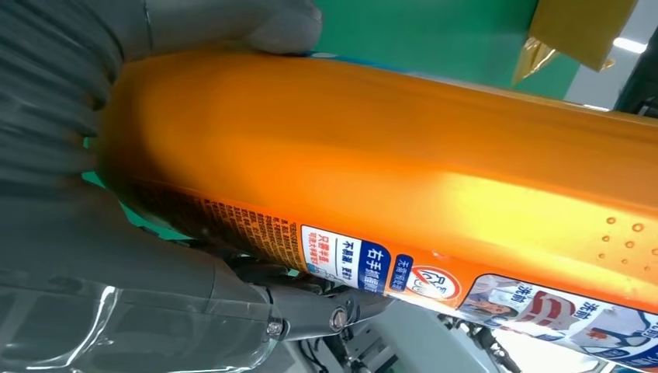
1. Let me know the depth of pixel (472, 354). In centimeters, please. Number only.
125.9
